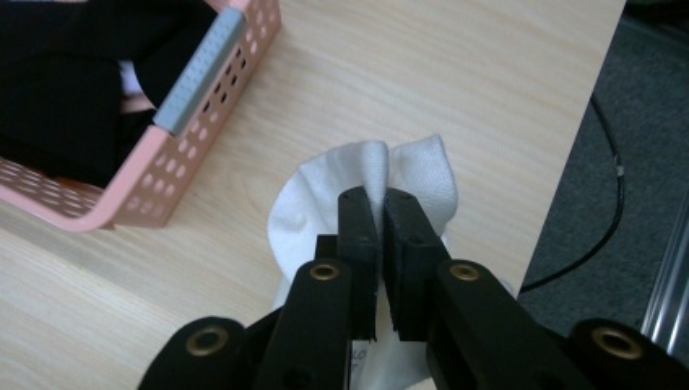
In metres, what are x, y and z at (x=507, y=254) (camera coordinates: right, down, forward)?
(0.118, 0.043, 0.253)

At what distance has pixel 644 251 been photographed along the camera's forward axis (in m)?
0.902

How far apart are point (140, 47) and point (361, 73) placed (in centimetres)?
16.6

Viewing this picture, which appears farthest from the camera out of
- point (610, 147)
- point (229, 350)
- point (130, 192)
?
point (610, 147)

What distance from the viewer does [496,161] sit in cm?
26.7

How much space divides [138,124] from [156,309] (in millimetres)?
135

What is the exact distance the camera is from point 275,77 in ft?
0.912

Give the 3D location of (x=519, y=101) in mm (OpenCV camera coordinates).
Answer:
(138, -73, 277)

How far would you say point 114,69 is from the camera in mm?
256

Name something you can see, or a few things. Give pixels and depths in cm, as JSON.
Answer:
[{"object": "white sock", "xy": [314, 202], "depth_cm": 12.9}]

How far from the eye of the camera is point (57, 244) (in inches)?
9.86

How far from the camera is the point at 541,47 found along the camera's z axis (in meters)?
0.287

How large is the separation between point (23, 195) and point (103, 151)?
77 mm

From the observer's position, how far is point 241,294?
245mm

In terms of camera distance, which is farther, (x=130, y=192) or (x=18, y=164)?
(x=18, y=164)

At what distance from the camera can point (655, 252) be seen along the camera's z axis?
0.902 m

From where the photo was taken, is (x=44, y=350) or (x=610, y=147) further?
(x=610, y=147)

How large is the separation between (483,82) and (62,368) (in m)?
0.366
